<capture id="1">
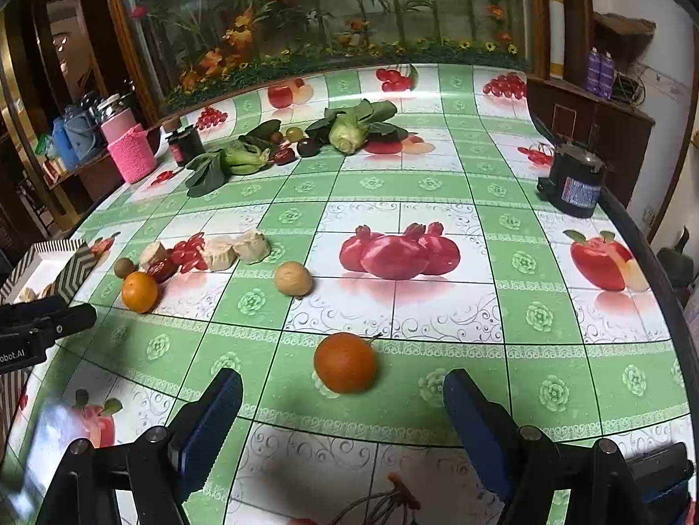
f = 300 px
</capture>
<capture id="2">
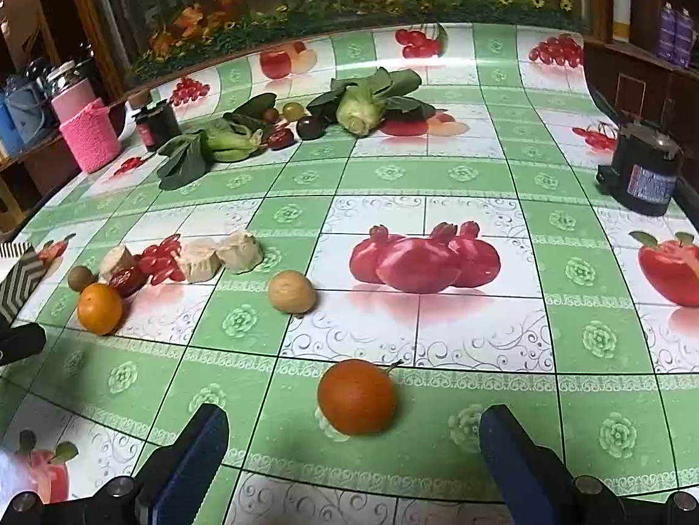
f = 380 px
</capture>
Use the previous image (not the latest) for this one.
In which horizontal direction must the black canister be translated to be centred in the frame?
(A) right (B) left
(A)
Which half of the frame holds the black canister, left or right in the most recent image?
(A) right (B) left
(B)
